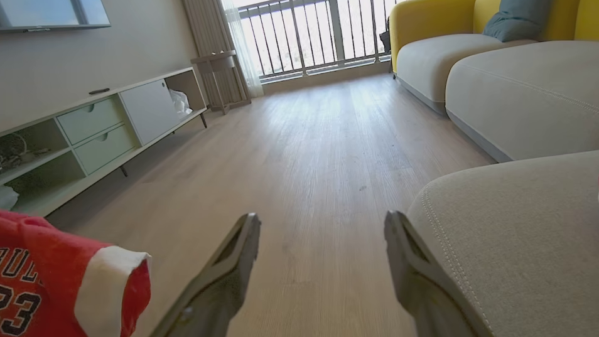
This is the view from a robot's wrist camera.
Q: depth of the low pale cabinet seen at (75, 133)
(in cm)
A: Its depth is about 143.0 centimetres.
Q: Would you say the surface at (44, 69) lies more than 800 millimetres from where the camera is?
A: yes
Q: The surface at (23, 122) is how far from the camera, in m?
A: Roughly 1.234 metres from the viewpoint.
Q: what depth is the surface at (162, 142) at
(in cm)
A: 253.3 centimetres.
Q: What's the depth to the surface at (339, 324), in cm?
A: Estimated at 67.7 centimetres.
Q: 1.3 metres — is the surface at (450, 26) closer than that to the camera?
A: no
